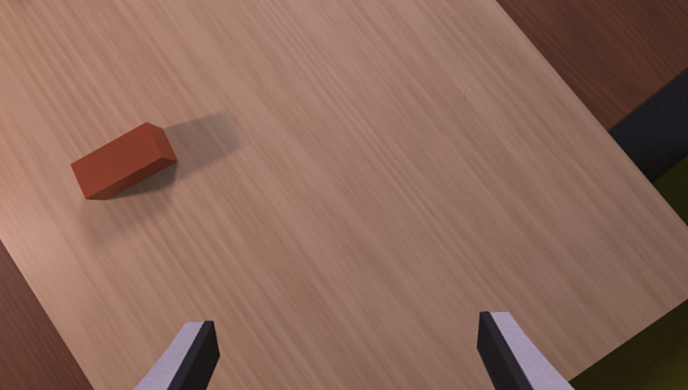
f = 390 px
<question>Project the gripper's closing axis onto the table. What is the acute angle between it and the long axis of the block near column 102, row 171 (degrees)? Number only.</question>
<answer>25</answer>
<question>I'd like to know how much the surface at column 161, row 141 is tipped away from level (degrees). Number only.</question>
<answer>90</answer>
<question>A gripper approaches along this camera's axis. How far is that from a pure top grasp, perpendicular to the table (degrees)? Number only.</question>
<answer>7</answer>
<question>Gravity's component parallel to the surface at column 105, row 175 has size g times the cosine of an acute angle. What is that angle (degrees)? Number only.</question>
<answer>90</answer>
